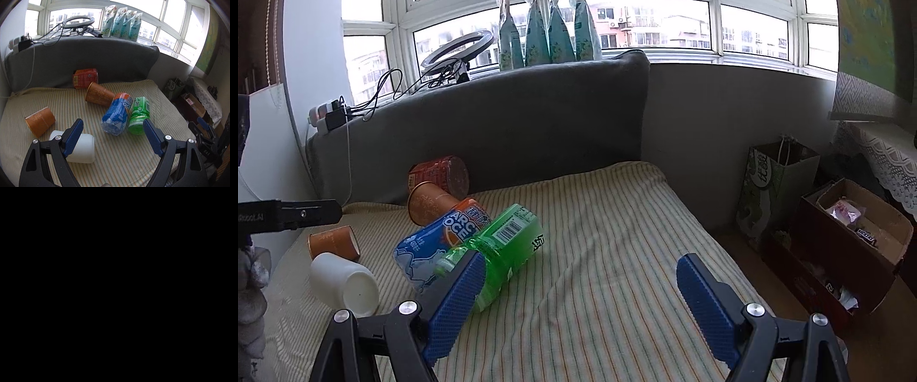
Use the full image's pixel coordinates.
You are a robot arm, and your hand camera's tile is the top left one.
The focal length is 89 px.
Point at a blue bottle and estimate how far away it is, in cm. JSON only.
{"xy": [118, 113], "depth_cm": 22.1}
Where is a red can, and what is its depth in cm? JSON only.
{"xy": [86, 78], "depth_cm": 31.3}
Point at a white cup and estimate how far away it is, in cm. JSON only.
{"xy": [83, 149], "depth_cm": 13.9}
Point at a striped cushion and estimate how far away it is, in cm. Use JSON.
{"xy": [122, 158], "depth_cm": 18.9}
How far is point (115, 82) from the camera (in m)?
0.458
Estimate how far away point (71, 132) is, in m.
0.082
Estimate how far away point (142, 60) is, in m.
0.431
